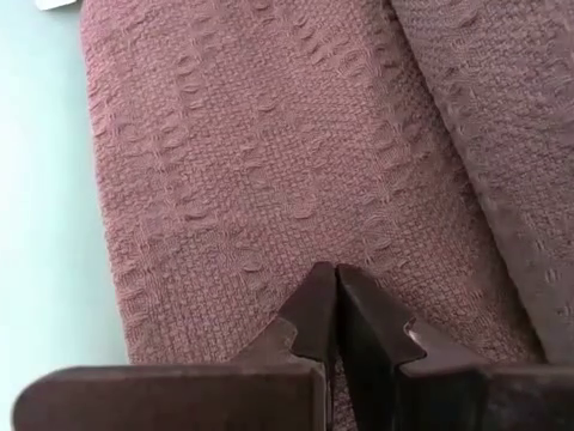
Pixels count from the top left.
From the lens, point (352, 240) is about 10.6 centimeters away.
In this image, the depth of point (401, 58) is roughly 11.4 centimeters.
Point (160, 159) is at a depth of 12.1 centimeters.
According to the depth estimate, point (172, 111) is 12.2 centimeters from the camera.
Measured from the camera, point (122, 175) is 12.1 centimeters away.
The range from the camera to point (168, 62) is 12.5 centimeters.
